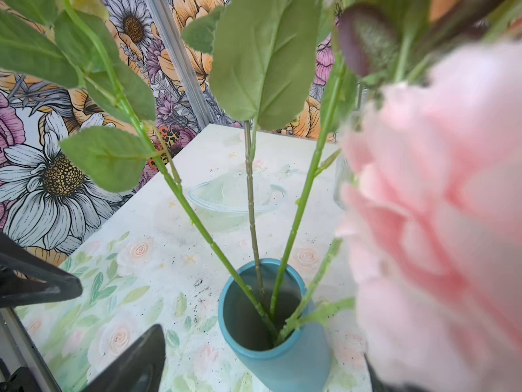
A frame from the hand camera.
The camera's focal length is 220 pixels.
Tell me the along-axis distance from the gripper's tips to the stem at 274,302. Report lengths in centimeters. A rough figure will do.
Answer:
8 centimeters
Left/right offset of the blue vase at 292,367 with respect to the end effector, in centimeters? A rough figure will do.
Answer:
right 2 centimeters
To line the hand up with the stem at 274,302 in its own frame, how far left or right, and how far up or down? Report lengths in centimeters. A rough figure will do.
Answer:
right 1 centimeter, down 8 centimeters
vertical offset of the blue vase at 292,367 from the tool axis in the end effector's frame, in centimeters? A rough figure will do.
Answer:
down 11 centimeters
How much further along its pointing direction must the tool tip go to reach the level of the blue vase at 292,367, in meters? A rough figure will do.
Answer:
0.05 meters
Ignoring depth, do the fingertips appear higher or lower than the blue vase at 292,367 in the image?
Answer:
higher
